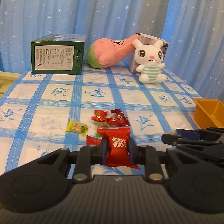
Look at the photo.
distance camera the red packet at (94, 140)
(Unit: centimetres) 22.8
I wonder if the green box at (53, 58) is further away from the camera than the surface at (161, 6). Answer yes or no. No.
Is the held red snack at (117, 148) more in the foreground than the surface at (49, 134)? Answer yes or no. Yes.
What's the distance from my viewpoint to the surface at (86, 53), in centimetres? 52.1
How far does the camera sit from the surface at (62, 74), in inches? 17.7
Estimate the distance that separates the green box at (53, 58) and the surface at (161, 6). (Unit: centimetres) 65.3
